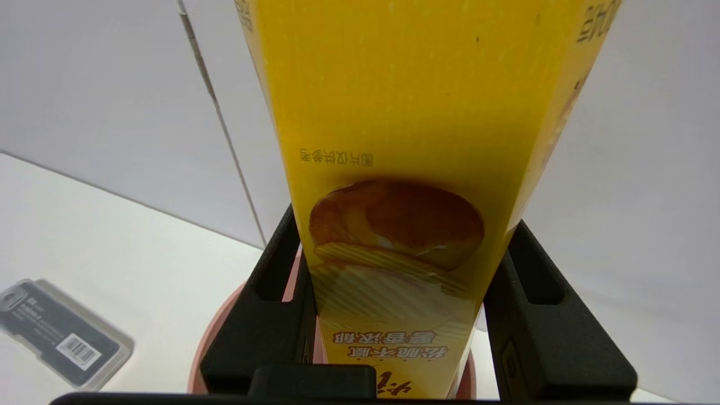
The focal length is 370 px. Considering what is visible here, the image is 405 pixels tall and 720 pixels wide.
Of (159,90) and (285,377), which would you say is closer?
(285,377)

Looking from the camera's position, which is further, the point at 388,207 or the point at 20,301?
the point at 20,301

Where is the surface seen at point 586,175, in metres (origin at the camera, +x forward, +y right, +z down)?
(0.162, 0.100, -0.013)

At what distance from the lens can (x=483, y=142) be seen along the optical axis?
0.07 meters

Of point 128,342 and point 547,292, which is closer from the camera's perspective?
point 547,292

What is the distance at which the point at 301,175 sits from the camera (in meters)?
0.07

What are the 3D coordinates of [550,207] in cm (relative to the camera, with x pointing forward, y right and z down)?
(18.3, 9.5, 0.2)

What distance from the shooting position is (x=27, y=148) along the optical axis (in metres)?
0.41

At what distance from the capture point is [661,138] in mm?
138

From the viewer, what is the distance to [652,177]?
0.492 ft

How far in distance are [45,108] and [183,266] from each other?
0.19m

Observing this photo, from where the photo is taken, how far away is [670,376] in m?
0.24

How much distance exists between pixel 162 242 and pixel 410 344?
0.33 m

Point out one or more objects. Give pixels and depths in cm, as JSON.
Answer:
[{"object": "box", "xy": [415, 169], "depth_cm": 6.9}]

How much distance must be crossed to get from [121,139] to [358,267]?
311mm

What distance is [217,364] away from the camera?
71 millimetres

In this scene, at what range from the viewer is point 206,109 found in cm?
23.3

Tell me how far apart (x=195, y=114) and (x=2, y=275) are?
0.27m
